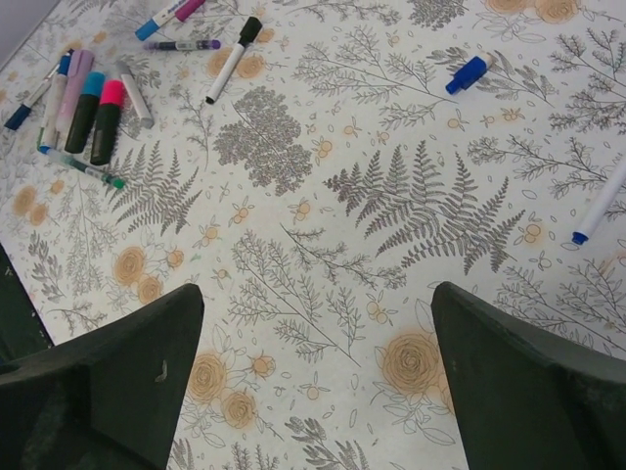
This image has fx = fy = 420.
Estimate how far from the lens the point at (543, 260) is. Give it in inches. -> 11.1 in
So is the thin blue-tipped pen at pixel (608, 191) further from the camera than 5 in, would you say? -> yep
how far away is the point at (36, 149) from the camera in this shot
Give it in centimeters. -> 53.5 cm
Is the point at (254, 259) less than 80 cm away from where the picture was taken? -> yep
